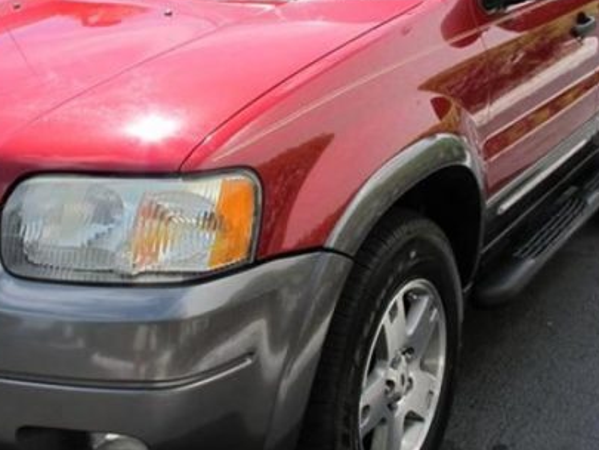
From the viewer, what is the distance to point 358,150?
252cm

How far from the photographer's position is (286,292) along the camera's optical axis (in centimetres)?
226

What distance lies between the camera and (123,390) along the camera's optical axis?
212 cm

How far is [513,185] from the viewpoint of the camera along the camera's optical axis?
3.55 meters

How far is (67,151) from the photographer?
2154 mm

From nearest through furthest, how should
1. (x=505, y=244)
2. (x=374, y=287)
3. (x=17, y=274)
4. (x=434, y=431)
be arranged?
(x=17, y=274), (x=374, y=287), (x=434, y=431), (x=505, y=244)

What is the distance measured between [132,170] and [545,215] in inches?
93.8

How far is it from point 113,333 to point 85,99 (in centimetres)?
58

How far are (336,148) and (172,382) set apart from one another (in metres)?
0.69

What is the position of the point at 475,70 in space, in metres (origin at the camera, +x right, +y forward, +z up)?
(0.52, 3.14, 0.46)

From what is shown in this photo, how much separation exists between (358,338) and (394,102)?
0.61 metres

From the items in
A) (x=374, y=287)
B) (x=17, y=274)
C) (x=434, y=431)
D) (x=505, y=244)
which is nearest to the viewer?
(x=17, y=274)

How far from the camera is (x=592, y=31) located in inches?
165

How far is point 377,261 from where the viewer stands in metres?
2.56

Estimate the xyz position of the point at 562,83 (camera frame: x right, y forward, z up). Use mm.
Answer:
(957, 3913, 519)

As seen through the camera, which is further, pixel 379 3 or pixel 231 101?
pixel 379 3

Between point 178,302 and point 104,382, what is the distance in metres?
0.22

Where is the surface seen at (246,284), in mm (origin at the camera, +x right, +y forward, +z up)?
(-111, 2185, -124)

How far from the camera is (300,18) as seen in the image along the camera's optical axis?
2864 mm

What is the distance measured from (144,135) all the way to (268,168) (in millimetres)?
277

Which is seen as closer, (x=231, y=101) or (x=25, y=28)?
(x=231, y=101)

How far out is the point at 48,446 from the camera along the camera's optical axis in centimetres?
224

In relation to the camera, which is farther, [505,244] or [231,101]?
[505,244]
